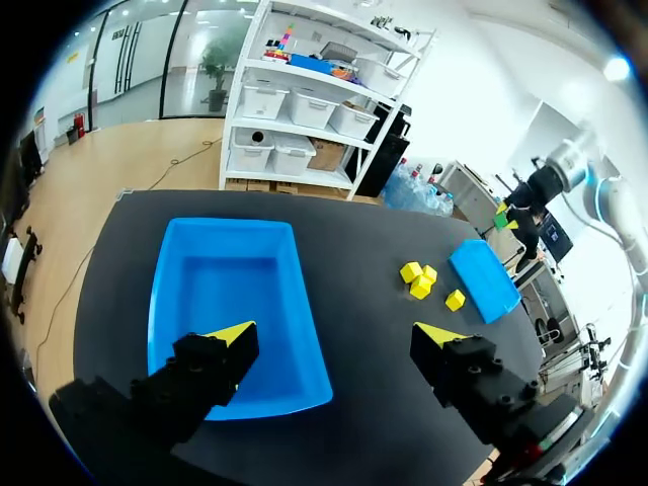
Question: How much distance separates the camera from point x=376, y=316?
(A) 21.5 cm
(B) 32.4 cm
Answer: (B) 32.4 cm

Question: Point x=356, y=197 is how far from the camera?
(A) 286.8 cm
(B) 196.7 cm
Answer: (B) 196.7 cm

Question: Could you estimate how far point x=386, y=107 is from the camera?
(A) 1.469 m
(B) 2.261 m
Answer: (A) 1.469 m

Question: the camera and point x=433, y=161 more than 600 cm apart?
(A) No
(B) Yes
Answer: (A) No

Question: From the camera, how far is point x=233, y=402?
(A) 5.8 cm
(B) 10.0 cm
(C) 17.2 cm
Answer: (C) 17.2 cm

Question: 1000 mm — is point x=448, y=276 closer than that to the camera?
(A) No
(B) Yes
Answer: (B) Yes

